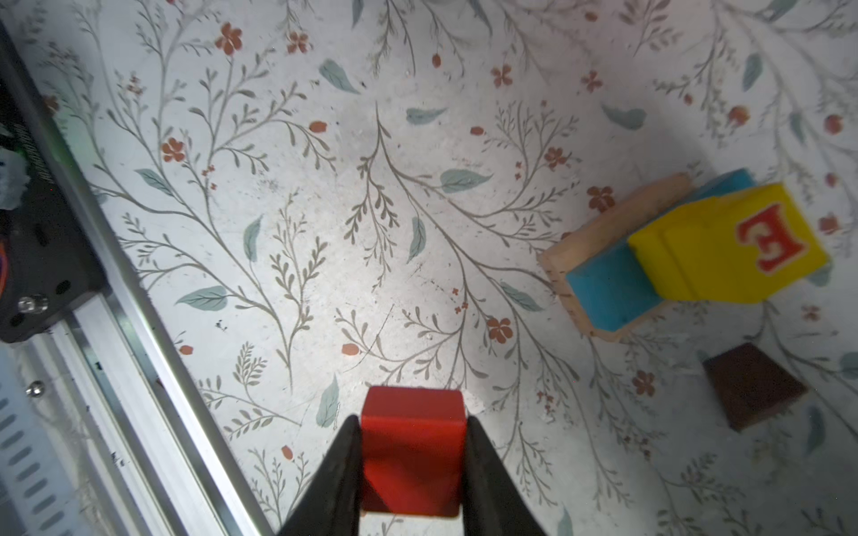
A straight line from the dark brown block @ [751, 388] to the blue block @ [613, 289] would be 10.6 cm long.
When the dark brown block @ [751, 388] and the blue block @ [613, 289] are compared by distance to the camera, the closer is the blue block.
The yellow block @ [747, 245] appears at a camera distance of 9.8 cm.
